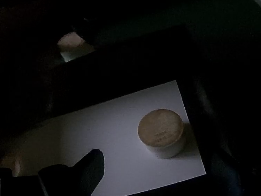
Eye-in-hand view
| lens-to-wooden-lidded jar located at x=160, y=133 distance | 21.7 centimetres. |
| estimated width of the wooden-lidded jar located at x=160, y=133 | 3.8 centimetres. |
